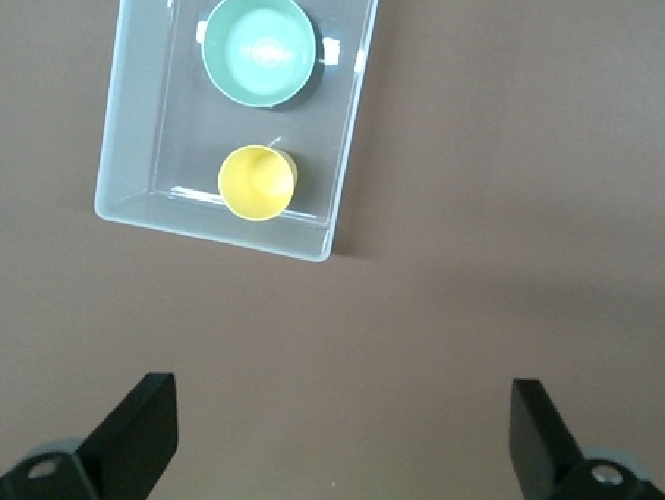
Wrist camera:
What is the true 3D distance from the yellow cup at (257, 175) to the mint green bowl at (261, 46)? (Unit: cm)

It comes to 14.7 cm.

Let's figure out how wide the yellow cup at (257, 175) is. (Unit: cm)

8.4 cm

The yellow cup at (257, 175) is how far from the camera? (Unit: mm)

Its depth is about 612 mm.

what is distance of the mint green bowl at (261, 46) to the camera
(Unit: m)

Close to 0.636 m.

